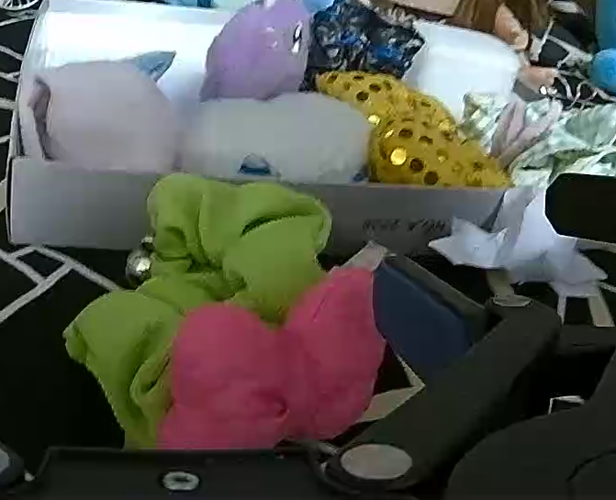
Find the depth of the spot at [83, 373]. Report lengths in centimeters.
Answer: 19.2 cm
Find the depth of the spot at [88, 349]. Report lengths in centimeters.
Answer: 17.3 cm
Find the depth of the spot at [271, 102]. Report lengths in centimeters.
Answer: 29.9 cm
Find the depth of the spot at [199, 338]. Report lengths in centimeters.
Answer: 15.3 cm
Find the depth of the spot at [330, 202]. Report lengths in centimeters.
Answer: 25.5 cm
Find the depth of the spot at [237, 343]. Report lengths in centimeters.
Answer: 15.4 cm
